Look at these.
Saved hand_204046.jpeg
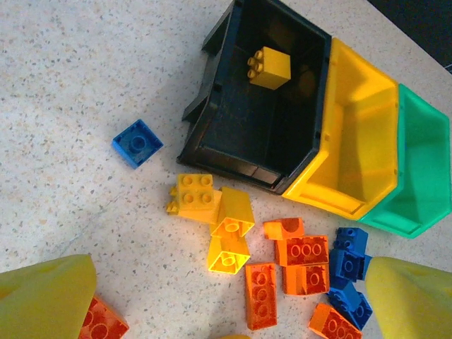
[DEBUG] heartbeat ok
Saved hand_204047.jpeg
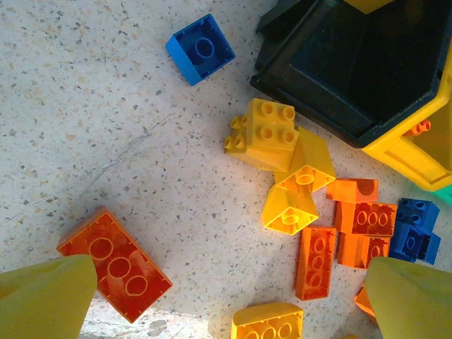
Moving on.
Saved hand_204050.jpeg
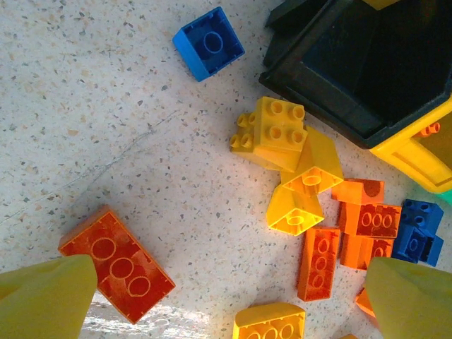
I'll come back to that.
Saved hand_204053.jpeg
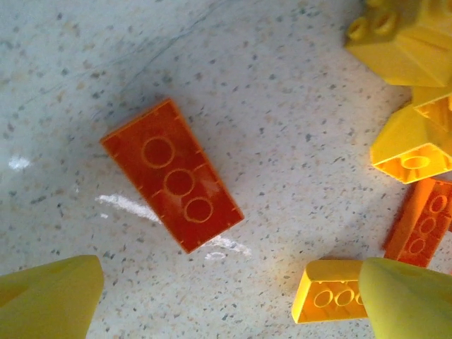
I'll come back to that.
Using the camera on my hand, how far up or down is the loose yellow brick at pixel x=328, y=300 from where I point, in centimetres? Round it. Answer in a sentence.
You need 7 cm down.

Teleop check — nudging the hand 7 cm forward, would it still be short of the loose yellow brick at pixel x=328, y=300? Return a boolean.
False

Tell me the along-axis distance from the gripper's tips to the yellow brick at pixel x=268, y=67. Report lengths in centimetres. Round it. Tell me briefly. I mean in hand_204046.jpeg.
26 cm or so.

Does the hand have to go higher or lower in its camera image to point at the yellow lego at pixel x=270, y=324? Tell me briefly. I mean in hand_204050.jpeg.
Down.

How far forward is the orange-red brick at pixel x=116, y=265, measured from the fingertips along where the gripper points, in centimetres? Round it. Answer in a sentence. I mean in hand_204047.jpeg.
It's 5 cm.

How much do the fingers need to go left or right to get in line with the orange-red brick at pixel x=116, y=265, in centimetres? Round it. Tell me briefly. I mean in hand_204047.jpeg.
Maybe 7 cm left.

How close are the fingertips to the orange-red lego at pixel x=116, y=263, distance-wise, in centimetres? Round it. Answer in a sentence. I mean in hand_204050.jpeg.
I'd put it at 9 cm.

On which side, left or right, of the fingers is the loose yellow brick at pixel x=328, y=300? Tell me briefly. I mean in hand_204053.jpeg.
Confirmed: right.

